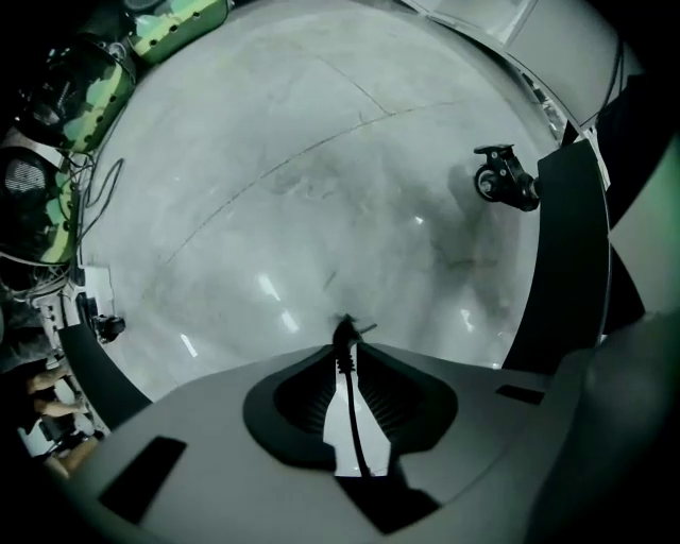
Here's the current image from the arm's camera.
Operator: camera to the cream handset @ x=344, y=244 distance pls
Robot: This photo doesn't show any cream handset.
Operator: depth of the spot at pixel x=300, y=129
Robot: about 12.8 centimetres
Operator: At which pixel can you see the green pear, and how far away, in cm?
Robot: The camera can't see the green pear from here.
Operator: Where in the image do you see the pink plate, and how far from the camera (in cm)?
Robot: I can't tell, because I don't see any pink plate.
